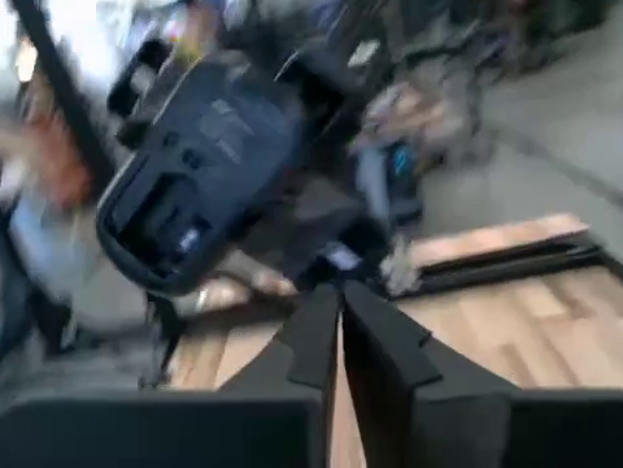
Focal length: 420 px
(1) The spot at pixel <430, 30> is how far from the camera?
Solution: 3.482 m, roughly.
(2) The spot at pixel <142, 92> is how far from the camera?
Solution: 0.240 m, roughly.
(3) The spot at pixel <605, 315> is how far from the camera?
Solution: 0.581 m, roughly.
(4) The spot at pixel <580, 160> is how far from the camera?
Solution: 2.967 m, roughly.
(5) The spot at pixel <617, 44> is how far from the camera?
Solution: 4.564 m, roughly.
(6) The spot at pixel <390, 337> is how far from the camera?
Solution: 0.074 m, roughly.
